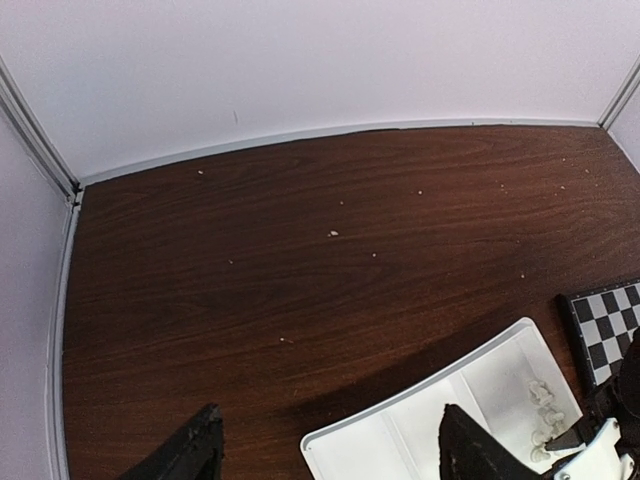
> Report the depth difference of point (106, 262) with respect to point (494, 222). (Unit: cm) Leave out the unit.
-5.9
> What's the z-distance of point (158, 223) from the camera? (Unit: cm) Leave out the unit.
40.0
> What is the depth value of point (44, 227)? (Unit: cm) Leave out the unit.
37.1
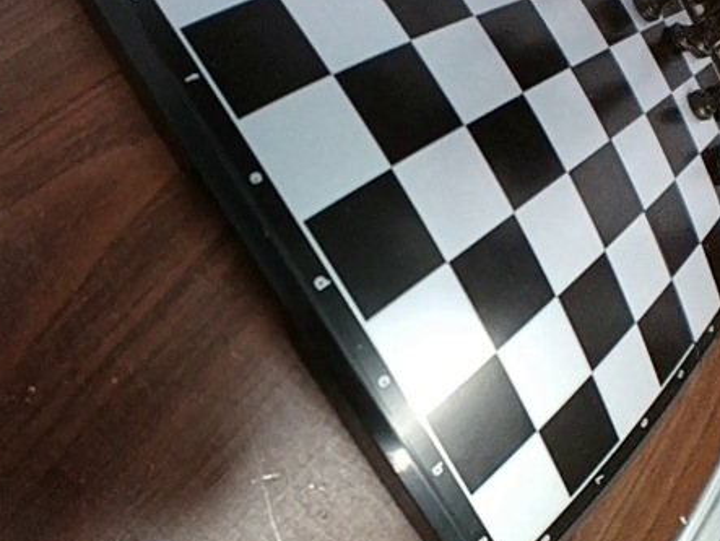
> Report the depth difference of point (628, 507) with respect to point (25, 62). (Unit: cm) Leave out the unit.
7.4
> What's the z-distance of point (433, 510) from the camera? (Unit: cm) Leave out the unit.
14.6
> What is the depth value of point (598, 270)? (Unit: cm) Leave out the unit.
18.3
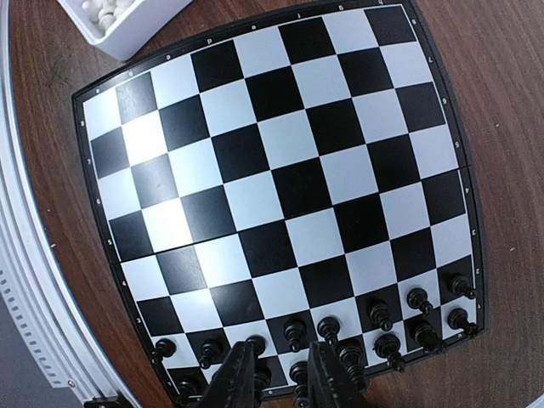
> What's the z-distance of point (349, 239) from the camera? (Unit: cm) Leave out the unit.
18.0
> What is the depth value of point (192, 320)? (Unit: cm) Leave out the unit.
19.0
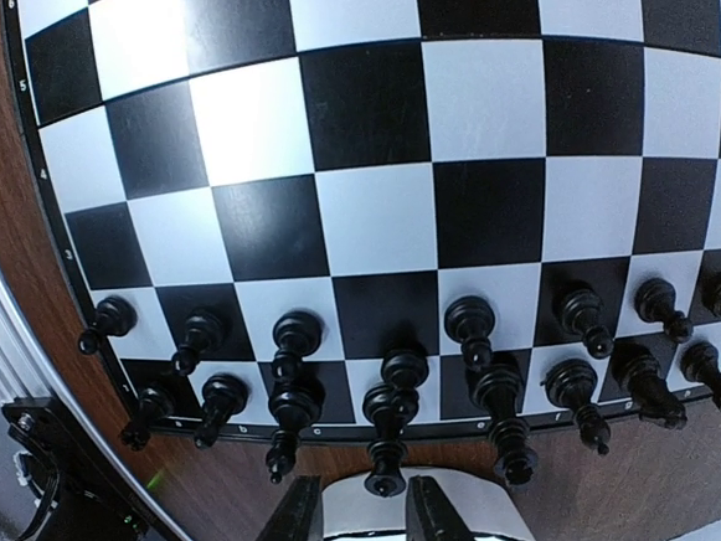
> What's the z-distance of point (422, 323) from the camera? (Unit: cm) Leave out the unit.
12.9
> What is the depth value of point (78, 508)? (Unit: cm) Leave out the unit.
20.3
